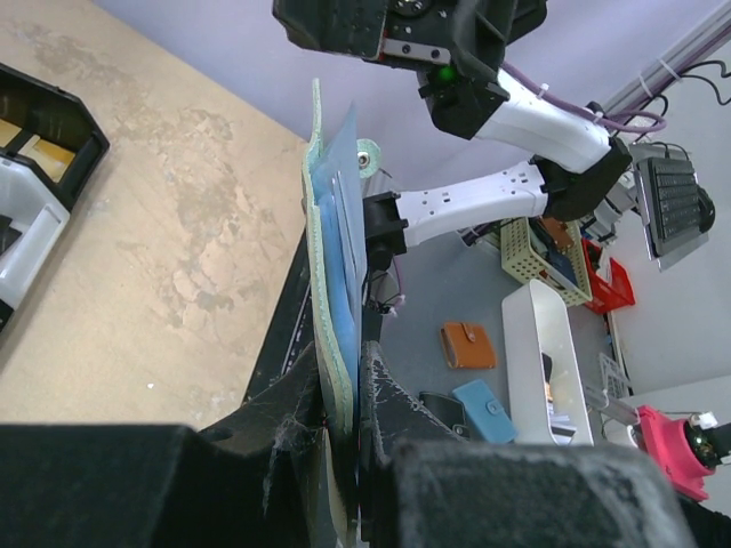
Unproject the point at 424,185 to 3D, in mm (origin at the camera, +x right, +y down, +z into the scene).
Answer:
(109, -190, 917)

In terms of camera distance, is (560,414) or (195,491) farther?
(560,414)

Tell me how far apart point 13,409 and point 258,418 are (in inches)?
17.06

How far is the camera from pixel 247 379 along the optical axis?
526mm

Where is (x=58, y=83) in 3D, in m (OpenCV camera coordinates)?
(-0.413, -0.256, 0.580)

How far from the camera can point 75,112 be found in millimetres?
500

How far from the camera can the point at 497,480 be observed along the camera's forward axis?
0.102 feet

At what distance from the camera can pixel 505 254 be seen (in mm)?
980

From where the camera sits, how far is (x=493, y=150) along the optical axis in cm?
83.3

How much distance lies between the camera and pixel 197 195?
0.619m

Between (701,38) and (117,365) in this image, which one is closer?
(117,365)

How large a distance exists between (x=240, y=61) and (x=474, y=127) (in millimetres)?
524

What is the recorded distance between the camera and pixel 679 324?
2643 mm

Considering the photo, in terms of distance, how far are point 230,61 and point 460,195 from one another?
497mm

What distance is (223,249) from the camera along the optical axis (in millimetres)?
600

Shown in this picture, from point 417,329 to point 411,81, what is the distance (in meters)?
0.421

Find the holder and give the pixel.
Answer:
(331, 285)

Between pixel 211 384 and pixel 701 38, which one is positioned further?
pixel 701 38
